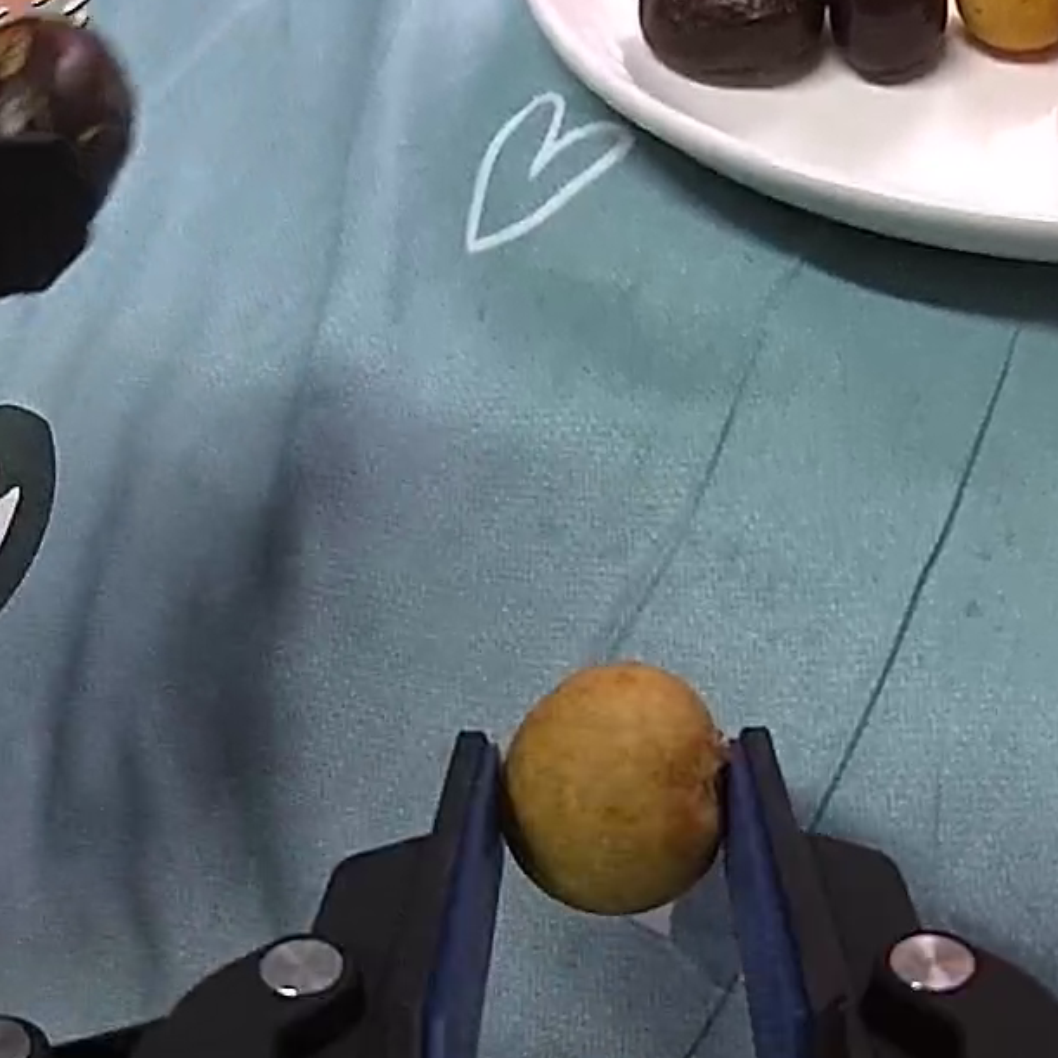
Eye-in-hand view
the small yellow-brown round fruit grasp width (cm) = 2.4
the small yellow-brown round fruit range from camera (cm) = 10.9
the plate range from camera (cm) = 21.5
